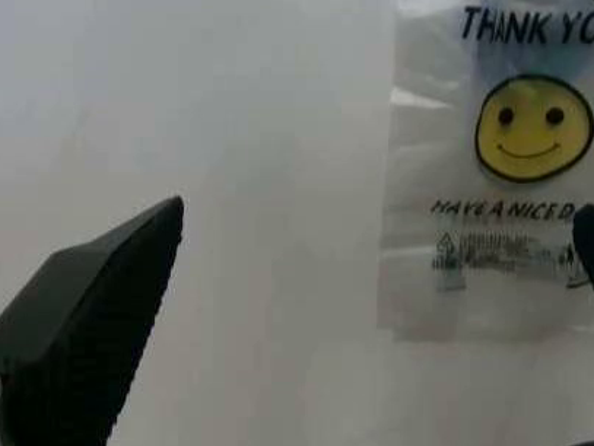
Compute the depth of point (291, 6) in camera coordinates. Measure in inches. The depth is 18.2 inches.
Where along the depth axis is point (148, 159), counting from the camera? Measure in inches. Somewhere near 19.7 inches.
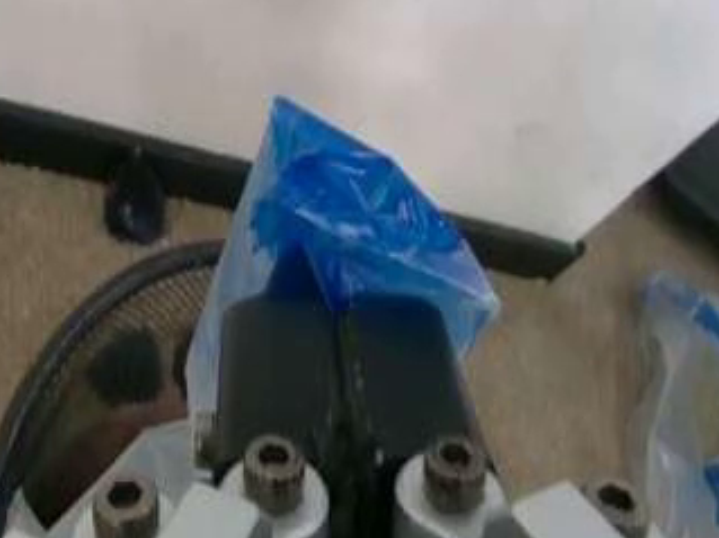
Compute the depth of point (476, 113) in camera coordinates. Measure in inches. The depth is 24.6 inches.
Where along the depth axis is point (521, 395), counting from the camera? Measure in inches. Somewhere near 30.8 inches.
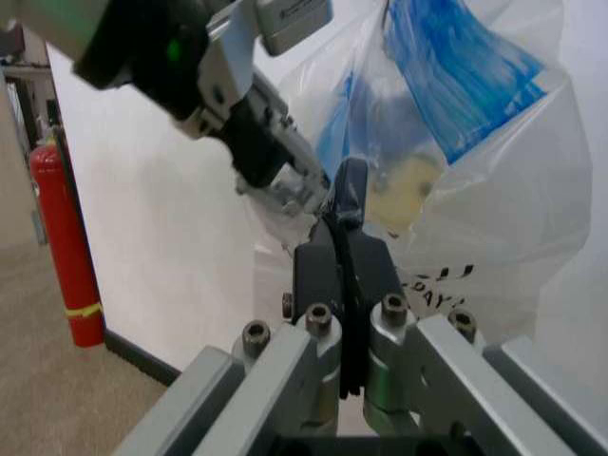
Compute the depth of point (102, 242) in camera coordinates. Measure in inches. The depth is 30.5 inches.
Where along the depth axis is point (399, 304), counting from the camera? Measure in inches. Somewhere near 3.7 inches.
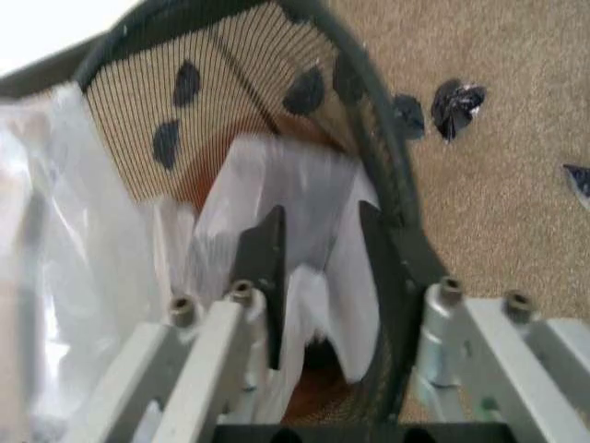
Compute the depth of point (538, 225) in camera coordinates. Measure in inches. The depth is 13.0 inches.
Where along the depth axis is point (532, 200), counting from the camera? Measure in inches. Somewhere near 13.1 inches.
